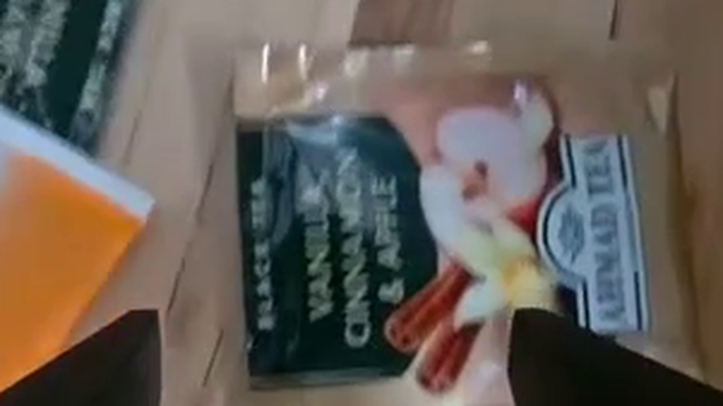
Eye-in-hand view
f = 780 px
Distance from point (121,212) to point (558,188)?
[A] 7 cm [B] 14 cm
[A]
Estimate depth: point (243,203).
[A] 13 cm [B] 8 cm
[A]
I want to know how far point (558,188) is from the camera.
[A] 8 cm [B] 13 cm
[B]
So how far away from us is point (121,212) in this picture?
[A] 12 cm [B] 8 cm [C] 19 cm [D] 5 cm
[A]
